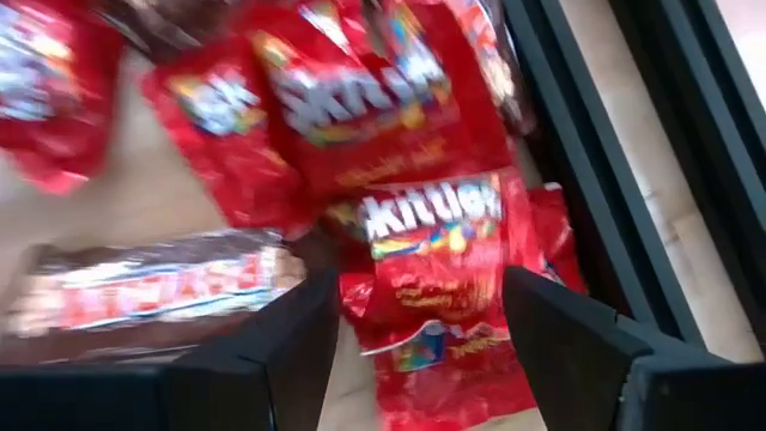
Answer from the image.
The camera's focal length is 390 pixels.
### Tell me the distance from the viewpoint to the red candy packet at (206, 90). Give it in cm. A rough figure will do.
12 cm.

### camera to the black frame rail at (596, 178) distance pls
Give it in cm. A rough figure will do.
13 cm.

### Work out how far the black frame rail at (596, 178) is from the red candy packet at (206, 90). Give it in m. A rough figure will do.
0.13 m.

